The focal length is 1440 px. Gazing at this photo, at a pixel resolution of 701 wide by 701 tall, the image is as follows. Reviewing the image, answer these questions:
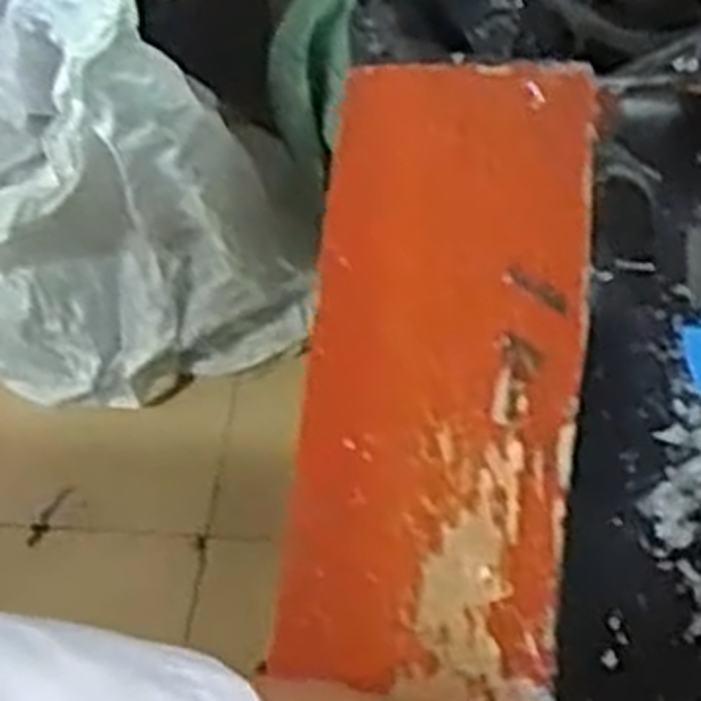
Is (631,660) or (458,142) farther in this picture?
(458,142)

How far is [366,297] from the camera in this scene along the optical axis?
23.10 inches

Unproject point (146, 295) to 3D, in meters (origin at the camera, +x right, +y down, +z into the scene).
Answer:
(-0.224, -0.059, 1.598)

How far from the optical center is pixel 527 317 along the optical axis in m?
0.576

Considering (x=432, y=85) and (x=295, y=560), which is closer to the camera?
(x=295, y=560)

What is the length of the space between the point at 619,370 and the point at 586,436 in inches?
1.38

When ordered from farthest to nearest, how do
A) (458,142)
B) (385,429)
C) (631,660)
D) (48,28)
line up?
(48,28) → (458,142) → (385,429) → (631,660)

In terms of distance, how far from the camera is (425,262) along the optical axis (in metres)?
0.590

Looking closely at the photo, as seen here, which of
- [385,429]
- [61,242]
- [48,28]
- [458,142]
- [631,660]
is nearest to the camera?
[631,660]

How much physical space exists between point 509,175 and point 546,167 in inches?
0.63

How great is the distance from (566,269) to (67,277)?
1152 mm

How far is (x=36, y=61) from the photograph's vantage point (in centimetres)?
146.9

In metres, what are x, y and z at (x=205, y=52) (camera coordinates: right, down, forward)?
(-0.179, -0.368, 1.824)

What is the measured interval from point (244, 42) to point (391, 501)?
52.53 inches

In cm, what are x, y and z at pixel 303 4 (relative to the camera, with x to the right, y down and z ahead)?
(-4.3, -32.3, 138.0)

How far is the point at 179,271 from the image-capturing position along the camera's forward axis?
1.629 m

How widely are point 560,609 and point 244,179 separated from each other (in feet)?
3.684

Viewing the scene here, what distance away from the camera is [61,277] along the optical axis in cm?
163.3

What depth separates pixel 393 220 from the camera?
607 mm

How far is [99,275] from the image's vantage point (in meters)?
1.697

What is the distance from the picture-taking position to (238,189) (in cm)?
157.2

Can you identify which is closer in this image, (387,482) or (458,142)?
(387,482)

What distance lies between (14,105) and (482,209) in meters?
1.006
